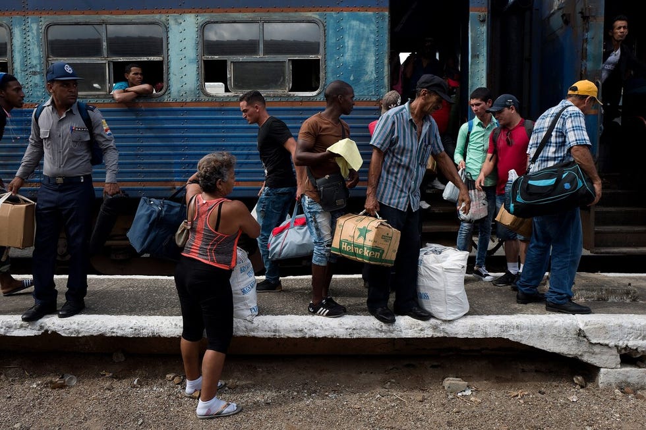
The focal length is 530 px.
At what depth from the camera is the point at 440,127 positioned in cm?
616

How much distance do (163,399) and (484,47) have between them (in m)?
4.70

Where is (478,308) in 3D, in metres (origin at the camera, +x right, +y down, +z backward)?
(1.17, 0.70, -3.96)

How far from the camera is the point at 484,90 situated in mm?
4871

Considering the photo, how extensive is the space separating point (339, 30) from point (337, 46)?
17cm

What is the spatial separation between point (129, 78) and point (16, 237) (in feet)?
8.01

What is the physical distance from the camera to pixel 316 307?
3771mm

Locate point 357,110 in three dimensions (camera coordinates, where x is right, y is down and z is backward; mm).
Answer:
(374, -1125, -5684)

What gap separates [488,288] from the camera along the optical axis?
4.58 m

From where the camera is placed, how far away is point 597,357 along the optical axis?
3.54 meters

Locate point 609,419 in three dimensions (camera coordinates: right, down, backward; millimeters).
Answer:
(1733, 1241, -3184)

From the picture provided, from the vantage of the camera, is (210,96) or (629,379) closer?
(629,379)

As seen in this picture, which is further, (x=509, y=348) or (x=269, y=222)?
(x=269, y=222)

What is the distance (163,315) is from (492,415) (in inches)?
92.7

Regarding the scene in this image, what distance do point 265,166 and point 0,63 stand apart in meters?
3.66

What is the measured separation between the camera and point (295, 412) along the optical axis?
3303mm

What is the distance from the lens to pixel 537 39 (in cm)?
659

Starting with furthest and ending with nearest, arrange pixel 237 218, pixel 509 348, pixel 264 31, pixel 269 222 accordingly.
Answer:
pixel 264 31
pixel 269 222
pixel 509 348
pixel 237 218

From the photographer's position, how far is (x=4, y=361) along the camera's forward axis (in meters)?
3.93

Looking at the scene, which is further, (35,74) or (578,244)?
(35,74)

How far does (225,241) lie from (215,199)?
263mm

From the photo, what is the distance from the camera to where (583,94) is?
3877mm

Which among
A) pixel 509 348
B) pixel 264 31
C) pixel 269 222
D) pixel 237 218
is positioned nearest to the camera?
pixel 237 218
